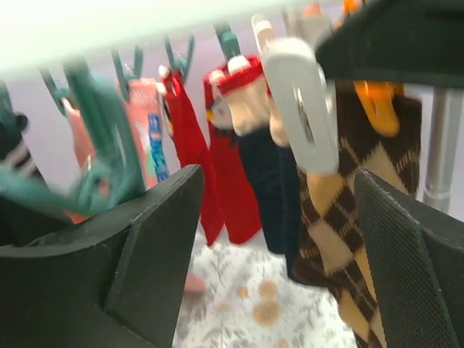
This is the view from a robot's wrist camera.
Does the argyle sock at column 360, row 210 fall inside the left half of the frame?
no
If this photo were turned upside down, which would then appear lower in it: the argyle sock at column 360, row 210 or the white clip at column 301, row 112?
the white clip
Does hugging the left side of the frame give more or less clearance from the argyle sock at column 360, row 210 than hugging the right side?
more
